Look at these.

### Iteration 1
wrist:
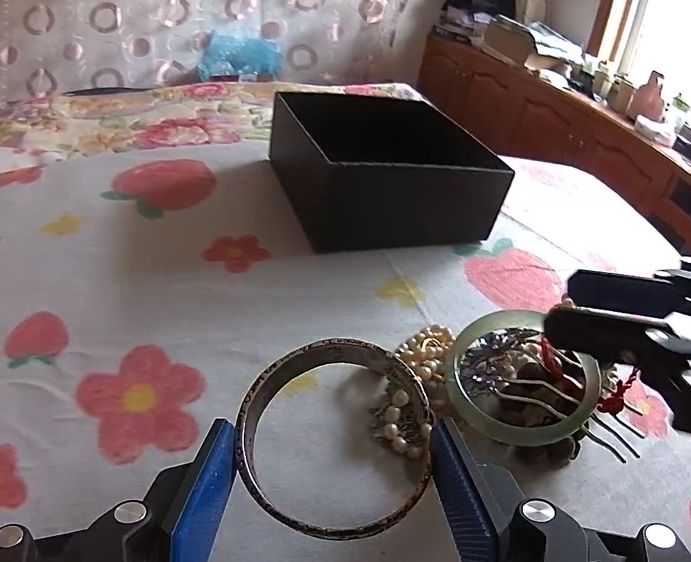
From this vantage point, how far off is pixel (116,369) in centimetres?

17

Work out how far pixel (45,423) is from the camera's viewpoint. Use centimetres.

14

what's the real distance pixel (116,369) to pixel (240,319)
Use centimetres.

6

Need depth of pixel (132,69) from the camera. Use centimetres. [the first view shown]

167

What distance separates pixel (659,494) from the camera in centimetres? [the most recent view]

16


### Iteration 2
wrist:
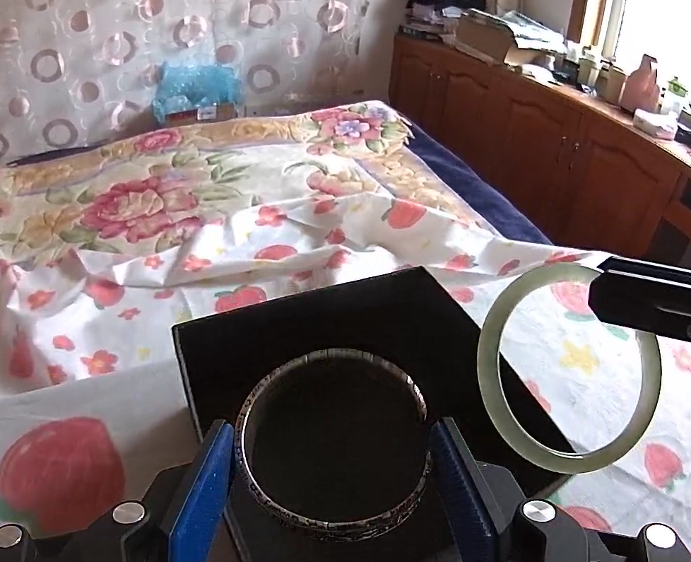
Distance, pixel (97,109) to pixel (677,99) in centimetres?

225

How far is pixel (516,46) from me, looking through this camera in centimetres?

136

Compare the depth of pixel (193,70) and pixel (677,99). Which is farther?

pixel (193,70)

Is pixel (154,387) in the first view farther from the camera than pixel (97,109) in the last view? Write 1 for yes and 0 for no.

0


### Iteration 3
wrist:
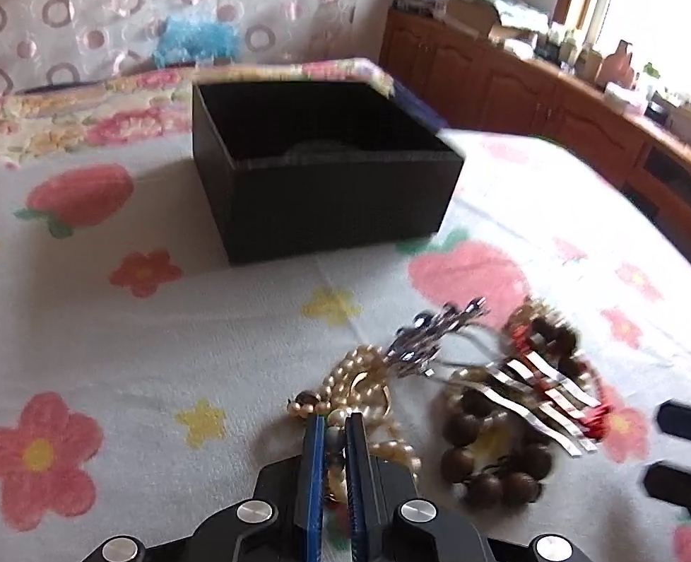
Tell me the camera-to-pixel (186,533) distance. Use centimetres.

12

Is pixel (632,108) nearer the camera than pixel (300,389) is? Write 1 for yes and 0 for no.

0

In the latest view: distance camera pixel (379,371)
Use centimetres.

17

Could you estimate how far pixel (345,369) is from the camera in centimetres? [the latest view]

17

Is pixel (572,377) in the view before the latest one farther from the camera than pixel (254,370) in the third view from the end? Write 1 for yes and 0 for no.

1

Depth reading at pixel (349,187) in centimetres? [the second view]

100

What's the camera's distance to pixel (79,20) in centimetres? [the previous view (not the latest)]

127

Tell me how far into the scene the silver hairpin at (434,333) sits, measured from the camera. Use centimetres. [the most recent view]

18

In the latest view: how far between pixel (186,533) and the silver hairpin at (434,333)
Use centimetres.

13

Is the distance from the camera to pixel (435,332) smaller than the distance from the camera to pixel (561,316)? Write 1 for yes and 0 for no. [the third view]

1

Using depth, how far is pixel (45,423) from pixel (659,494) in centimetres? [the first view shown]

28

